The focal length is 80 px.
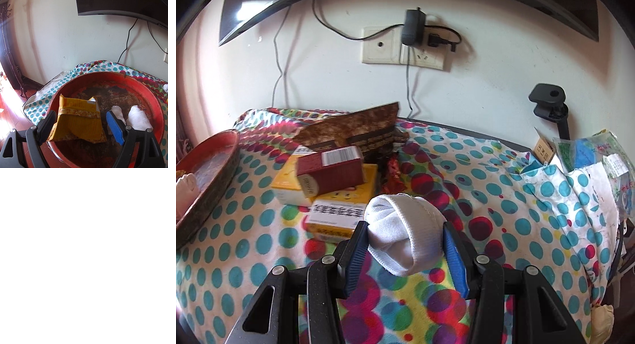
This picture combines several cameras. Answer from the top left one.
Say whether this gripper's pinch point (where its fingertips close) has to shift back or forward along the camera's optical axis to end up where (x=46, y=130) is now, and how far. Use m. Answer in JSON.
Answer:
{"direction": "back", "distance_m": 0.059}

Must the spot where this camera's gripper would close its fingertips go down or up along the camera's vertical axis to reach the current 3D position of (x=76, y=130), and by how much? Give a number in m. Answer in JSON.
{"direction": "down", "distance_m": 0.041}

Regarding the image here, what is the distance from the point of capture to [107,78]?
1.025 ft

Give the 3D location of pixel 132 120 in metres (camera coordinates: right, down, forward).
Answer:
(0.097, 0.070, 0.124)

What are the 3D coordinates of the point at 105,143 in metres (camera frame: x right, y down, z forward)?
(0.048, 0.128, 0.131)

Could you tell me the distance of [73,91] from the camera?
0.884 feet

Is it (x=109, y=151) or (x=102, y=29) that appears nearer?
(x=109, y=151)

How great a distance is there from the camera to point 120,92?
0.846ft

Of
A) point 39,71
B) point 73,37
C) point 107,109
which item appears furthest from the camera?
point 39,71

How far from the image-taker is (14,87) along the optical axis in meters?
1.343

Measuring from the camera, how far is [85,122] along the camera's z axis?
0.435ft

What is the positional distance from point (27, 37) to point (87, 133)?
1.225 m

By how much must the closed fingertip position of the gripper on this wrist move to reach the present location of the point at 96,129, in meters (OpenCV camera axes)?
(0.029, 0.043, 0.006)

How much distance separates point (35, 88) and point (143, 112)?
150.8 cm

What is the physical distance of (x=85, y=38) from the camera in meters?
0.472

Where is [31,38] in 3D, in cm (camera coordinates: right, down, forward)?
(-65.0, -59.0, 72.1)

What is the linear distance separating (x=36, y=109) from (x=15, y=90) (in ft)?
5.250

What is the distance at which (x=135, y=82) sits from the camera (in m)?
0.253

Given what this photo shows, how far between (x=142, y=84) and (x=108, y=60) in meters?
0.298

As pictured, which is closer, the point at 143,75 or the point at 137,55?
the point at 143,75

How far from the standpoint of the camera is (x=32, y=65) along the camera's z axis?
1048mm

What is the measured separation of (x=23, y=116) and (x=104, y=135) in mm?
1176

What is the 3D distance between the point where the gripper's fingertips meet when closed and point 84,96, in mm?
128

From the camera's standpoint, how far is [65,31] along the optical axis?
502 mm

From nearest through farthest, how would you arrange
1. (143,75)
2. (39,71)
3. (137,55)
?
(143,75), (137,55), (39,71)

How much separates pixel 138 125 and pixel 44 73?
110.0 centimetres

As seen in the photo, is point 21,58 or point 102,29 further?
point 21,58
